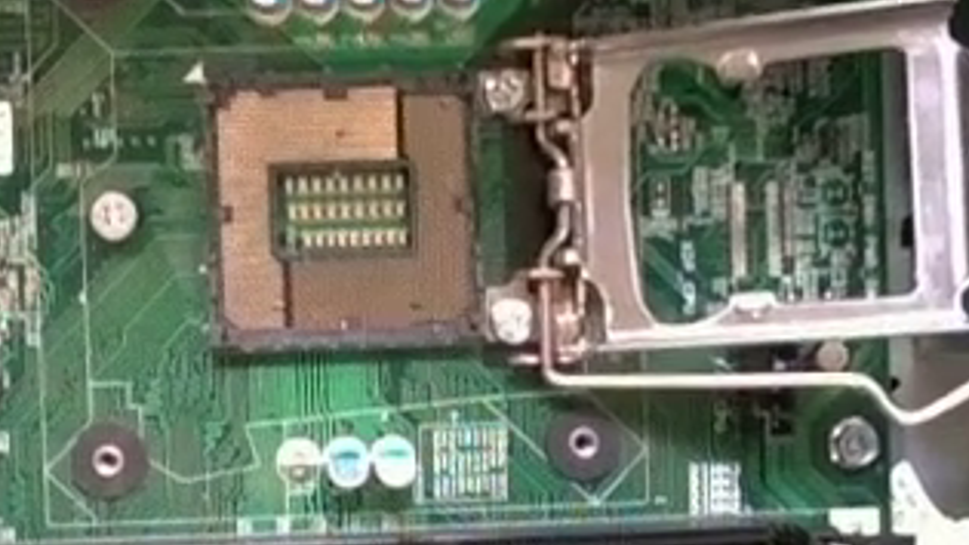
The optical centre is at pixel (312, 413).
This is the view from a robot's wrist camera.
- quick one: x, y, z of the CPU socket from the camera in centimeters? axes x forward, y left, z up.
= 19.0, -0.1, 3.1
